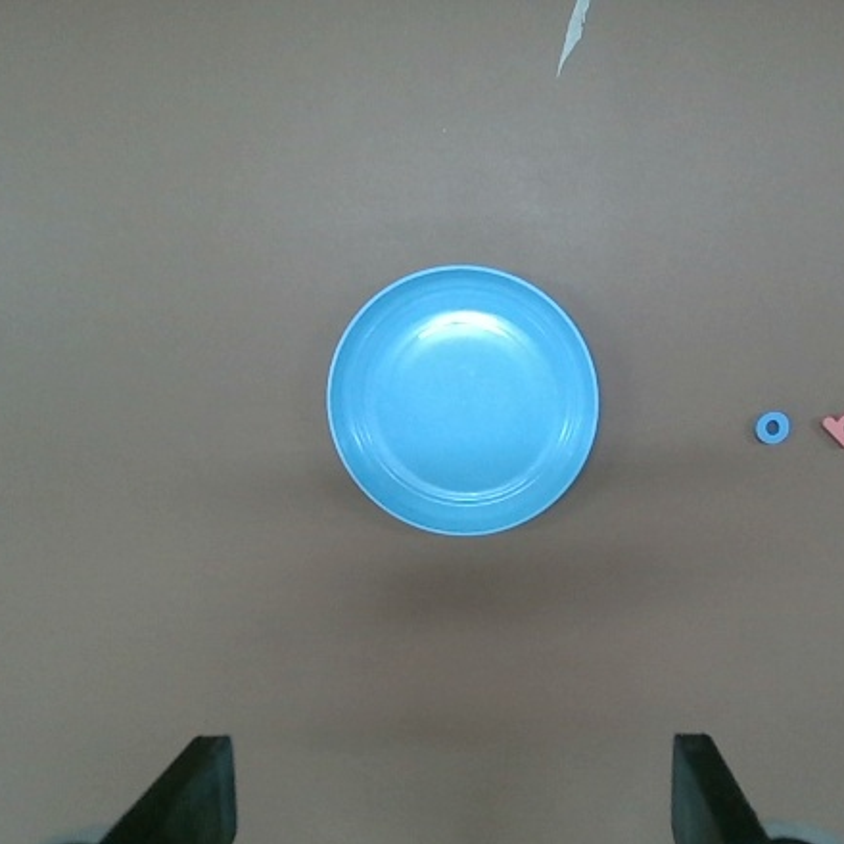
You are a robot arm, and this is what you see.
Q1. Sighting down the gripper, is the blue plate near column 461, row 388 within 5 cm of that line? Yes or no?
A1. no

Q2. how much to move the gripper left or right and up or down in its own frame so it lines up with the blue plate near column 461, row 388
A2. left by 2.1 cm / up by 8.7 cm

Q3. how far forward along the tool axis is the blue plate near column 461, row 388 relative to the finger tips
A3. 40.2 cm

